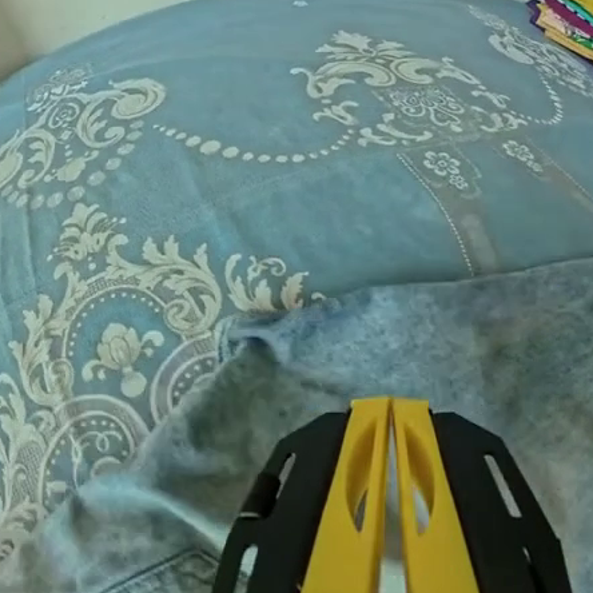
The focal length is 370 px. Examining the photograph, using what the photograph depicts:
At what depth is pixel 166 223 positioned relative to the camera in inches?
17.33

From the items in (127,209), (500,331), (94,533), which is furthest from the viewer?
(127,209)

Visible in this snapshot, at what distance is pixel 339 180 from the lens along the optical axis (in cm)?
46.8

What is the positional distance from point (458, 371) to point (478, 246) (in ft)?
0.60

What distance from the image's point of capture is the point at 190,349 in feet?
1.18

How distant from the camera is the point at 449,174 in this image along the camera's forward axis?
48.2 cm

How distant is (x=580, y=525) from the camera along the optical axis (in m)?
0.21

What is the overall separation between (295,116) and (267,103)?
0.06 m

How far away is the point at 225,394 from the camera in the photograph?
0.28 m

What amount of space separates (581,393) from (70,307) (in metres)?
0.54

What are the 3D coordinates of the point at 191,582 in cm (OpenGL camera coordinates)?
(-8.6, -18.7, -20.8)

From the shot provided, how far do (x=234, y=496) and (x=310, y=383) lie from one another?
0.10 m

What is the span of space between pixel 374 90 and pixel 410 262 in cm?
35.2

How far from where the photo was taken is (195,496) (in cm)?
23.9

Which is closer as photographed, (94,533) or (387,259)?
(94,533)

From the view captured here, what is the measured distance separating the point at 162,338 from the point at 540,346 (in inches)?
14.94

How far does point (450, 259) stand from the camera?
40.8cm

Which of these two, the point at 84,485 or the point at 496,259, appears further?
the point at 496,259

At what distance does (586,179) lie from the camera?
19.85 inches

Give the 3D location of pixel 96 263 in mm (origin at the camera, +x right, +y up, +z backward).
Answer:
(-229, 49, -418)

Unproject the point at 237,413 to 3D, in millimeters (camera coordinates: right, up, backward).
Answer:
(-47, -85, -276)

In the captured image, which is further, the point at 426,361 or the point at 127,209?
the point at 127,209

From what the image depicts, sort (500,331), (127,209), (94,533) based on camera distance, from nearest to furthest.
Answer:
(94,533) < (500,331) < (127,209)
